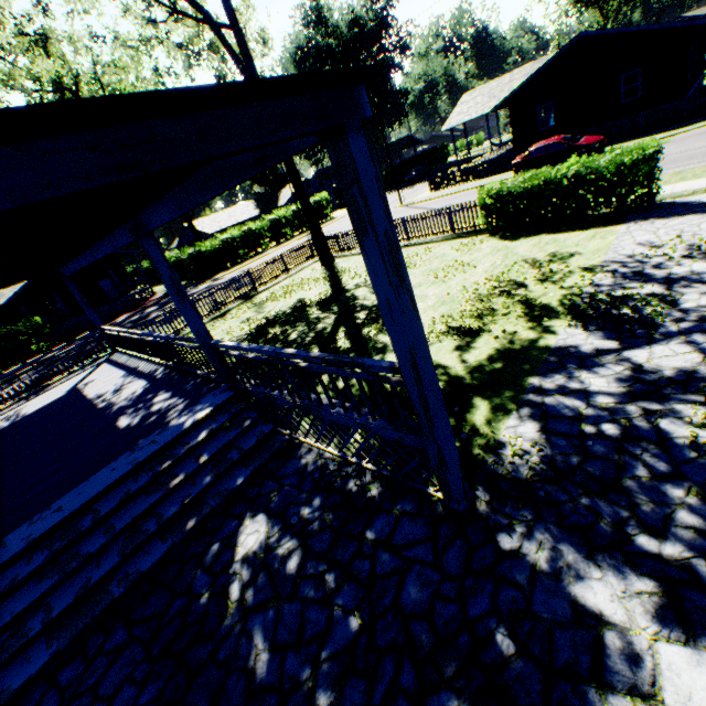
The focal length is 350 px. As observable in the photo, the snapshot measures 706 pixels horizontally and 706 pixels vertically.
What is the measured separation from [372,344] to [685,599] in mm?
7010

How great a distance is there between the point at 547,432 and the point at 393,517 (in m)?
2.42

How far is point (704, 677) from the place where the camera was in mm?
2545

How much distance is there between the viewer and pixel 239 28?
14.5 meters

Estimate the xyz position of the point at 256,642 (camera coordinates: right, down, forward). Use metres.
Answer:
(-1.04, 3.11, 3.79)

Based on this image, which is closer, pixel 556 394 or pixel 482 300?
pixel 556 394

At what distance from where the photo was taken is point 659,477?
12.7 ft

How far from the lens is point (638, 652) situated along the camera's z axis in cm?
277

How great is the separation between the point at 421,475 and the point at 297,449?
2469 mm

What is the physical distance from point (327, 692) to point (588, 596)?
2.52 m

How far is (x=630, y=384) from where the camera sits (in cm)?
512

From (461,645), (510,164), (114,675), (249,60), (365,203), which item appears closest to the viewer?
(365,203)

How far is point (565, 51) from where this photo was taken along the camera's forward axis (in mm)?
23781

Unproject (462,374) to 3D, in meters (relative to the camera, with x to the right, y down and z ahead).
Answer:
(2.09, 0.41, 6.72)

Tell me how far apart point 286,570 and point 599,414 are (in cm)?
464

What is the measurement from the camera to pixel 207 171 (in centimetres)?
393

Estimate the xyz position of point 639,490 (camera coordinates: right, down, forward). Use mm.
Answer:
(3092, 1483, 3812)

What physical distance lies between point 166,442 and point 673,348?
327 inches

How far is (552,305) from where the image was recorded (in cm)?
783

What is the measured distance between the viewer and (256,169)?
3.41 m

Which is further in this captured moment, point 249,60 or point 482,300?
point 249,60

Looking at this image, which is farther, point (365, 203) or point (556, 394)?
point (556, 394)

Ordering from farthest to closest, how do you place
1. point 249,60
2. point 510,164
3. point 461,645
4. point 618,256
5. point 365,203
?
point 510,164, point 249,60, point 618,256, point 461,645, point 365,203
